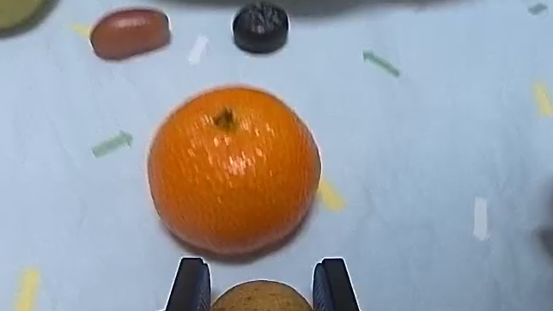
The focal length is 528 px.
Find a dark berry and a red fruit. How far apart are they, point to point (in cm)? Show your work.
Dark berry: pixel (259, 26), depth ≈ 19.5 cm
Red fruit: pixel (130, 34), depth ≈ 19.4 cm
Offset across the image ≈ 4.9 cm
Depth offset = 19.5 - 19.4 = 0.1 cm
Straight-line distance = sqrt(offset across the image^2 + depth offset^2) = sqrt(4.9^2 + 0.1^2) = 4.9 cm
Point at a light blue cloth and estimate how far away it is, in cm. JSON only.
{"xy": [439, 105], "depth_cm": 18.3}
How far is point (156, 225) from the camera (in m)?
0.156
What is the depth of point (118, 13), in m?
0.194
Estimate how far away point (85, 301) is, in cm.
14.0
